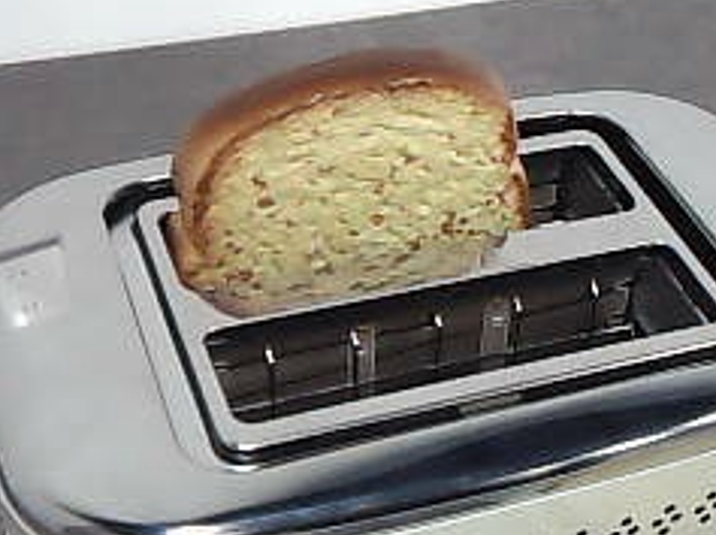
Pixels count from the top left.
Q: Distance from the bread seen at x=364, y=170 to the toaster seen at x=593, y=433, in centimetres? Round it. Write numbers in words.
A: ten centimetres
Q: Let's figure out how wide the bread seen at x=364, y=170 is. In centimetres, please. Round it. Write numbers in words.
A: six centimetres
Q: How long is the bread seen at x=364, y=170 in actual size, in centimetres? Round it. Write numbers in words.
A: ten centimetres
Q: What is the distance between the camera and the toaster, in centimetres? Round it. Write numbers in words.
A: thirty-four centimetres
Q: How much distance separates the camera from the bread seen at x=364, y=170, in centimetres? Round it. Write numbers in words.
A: thirty-nine centimetres
